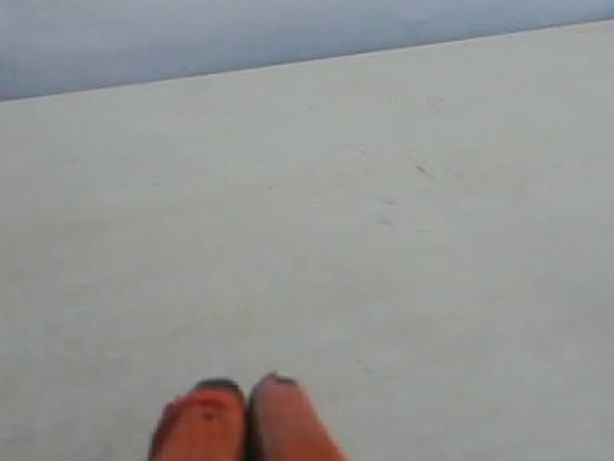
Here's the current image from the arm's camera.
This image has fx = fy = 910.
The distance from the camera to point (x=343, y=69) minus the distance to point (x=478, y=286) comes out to 8.3 inches.
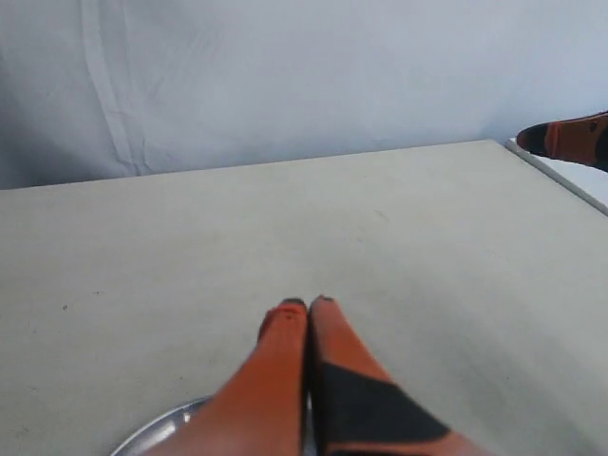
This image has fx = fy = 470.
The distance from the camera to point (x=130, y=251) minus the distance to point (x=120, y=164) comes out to -6.4 inches.
